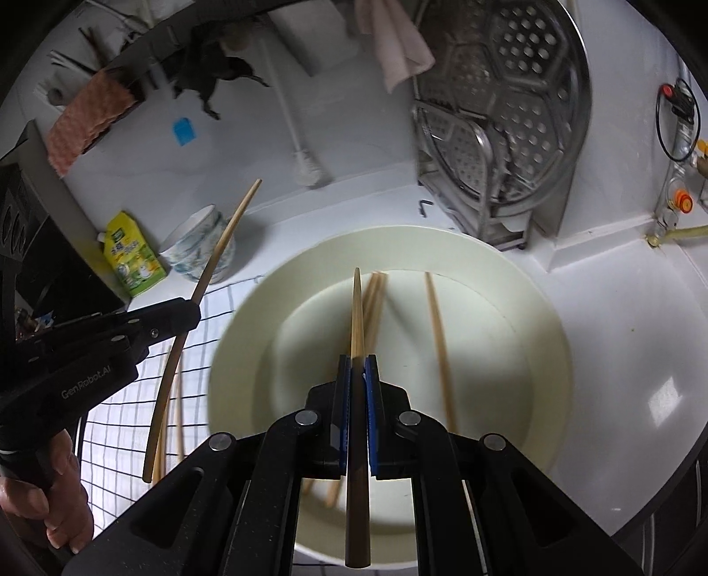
Say how far the spot at 485,231 is from the spot at 467,225.
a: 3.3 inches
b: 1.8 inches
b

How far is the spot at 567,355 from me, looking through this camera?
a: 10.0 inches
b: 5.7 inches
b

Estimate how far from the lens the spot at 473,112 is.
a: 4.0 inches
b: 8.8 inches
b

depth from camera for the spot at 485,231
a: 11.0 inches
b: 6.0 inches
a

